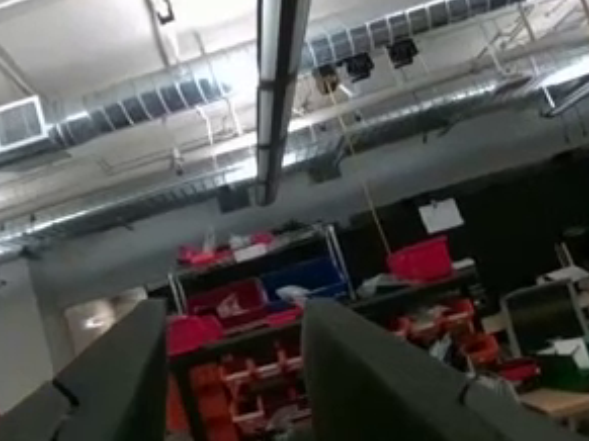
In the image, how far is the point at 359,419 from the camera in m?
0.082

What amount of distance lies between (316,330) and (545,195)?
5279 mm

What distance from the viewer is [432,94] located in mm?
5012

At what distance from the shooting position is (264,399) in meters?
2.249

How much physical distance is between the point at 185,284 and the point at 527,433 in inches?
171.91

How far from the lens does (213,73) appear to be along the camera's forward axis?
370.2 centimetres

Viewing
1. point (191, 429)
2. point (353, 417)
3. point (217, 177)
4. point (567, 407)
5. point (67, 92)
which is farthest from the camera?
point (217, 177)

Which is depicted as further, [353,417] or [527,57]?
[527,57]

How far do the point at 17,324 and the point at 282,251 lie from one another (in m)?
2.273

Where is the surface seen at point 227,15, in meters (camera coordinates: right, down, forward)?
(-0.396, -1.191, 3.750)

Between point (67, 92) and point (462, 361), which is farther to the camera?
point (67, 92)

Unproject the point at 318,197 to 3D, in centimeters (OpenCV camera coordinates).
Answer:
(16.2, -18.5, 527.2)

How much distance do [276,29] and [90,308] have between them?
322.8cm

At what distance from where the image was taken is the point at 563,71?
5.159 m

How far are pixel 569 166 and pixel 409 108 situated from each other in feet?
3.993

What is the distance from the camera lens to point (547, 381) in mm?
2410

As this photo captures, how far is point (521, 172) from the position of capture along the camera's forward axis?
5130 millimetres

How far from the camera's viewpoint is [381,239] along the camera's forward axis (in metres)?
5.003

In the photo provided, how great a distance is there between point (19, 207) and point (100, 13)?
2.060 m

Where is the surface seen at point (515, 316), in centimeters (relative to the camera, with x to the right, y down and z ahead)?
(118.3, 53.0, 388.6)

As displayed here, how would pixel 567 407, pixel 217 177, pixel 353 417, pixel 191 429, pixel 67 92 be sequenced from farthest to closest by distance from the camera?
pixel 217 177 > pixel 67 92 > pixel 191 429 > pixel 567 407 > pixel 353 417

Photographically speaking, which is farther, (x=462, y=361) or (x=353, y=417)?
(x=462, y=361)

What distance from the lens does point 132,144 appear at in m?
4.644
